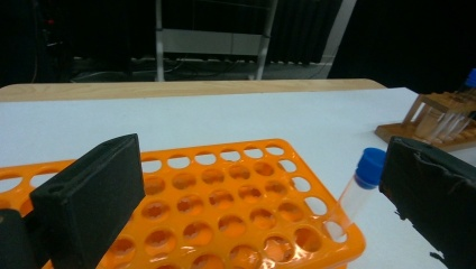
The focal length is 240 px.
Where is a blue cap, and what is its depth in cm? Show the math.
Location: (372, 159)
Edges: (365, 188), (374, 148)
Apparent span = sqrt((374 - 365)^2 + (188 - 148)^2) = 41 px
Physical span: about 2.3 cm
Distance = focal length * physical span / apparent span = 240 * 2.3 / 41 = 13.5 cm
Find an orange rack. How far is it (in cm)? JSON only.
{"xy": [230, 213], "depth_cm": 16.6}
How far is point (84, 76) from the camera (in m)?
1.669
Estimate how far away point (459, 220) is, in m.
0.062
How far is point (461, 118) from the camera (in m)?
0.350
